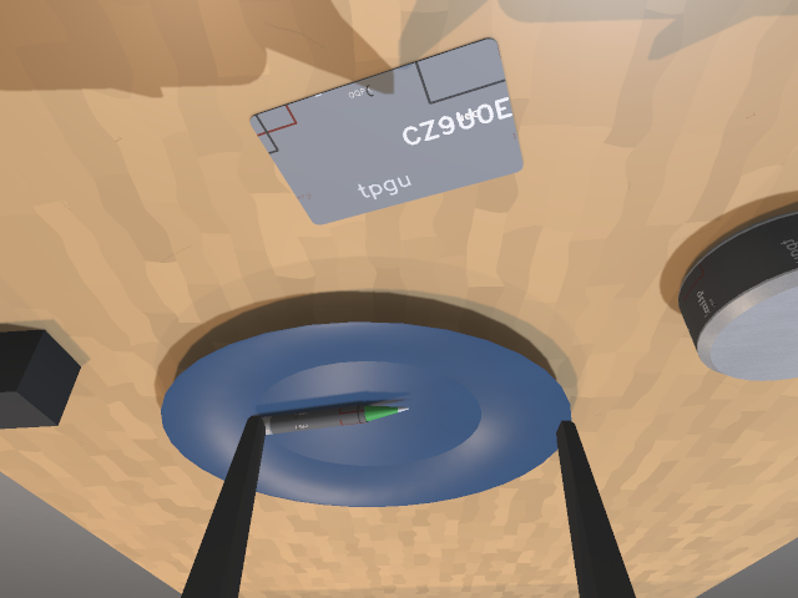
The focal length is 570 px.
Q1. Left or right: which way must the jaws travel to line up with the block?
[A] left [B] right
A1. [A] left

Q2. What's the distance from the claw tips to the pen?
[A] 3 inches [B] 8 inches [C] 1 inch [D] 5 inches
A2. [B] 8 inches

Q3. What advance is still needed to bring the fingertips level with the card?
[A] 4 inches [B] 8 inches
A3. [A] 4 inches

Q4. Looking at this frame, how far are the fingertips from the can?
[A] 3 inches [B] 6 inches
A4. [B] 6 inches

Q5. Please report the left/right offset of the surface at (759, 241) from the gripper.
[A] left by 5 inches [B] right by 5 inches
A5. [B] right by 5 inches

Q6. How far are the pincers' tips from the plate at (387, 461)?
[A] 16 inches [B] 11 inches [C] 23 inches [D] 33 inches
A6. [B] 11 inches

